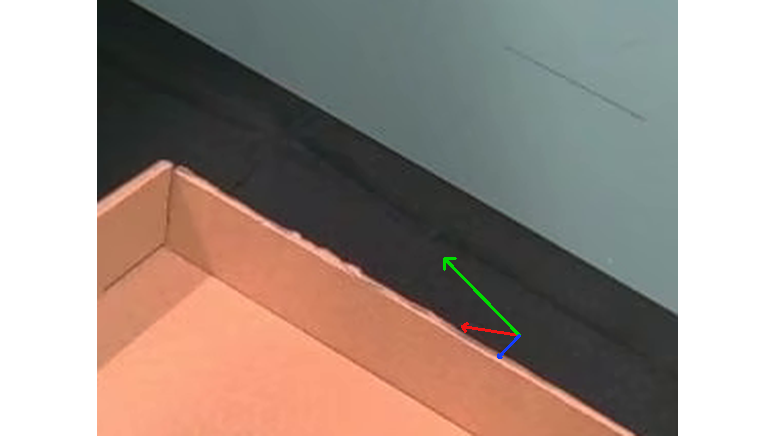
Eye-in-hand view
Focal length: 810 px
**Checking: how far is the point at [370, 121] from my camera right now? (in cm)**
roughly 76.6 cm

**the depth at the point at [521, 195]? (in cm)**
roughly 72.4 cm

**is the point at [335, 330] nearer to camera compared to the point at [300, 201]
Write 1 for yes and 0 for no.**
1

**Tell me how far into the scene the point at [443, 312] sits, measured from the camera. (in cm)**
roughly 34.2 cm

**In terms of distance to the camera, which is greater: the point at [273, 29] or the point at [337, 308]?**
the point at [273, 29]

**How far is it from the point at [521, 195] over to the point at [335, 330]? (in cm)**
roughly 44.9 cm

